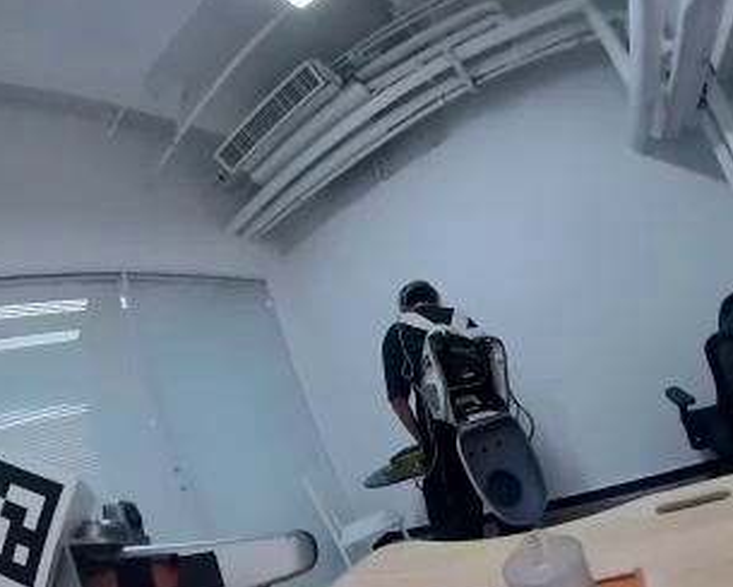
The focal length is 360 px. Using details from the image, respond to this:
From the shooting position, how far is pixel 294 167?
2533mm

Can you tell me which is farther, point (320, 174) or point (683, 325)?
point (320, 174)

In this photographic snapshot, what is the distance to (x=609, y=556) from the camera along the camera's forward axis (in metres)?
0.311

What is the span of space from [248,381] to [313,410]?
0.550m

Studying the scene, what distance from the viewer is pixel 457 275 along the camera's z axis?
2.273 meters

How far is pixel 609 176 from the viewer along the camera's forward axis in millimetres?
1815

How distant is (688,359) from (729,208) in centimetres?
89.1

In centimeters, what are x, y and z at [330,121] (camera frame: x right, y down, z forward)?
(-25.4, -105.9, 237.3)

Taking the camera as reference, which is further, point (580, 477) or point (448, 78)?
point (448, 78)

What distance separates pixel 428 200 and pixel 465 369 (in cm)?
142.1

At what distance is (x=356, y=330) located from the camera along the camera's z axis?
2.633 m

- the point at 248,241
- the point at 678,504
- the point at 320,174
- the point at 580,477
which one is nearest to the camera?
the point at 678,504

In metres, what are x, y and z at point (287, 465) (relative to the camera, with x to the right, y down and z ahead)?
(-0.580, 1.092, 2.310)

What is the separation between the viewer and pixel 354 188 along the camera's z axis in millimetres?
2880

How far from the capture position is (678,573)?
209 mm

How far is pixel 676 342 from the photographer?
1.453 meters

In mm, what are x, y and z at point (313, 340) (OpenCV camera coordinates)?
(-401, 339, 2837)

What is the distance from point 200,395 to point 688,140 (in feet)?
10.439

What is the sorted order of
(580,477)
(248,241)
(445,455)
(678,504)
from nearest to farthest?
(678,504), (445,455), (580,477), (248,241)

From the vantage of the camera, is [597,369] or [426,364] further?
[597,369]

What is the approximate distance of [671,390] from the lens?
4.033 feet

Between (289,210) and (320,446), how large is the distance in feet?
5.657

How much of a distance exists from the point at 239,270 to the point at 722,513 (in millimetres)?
2957
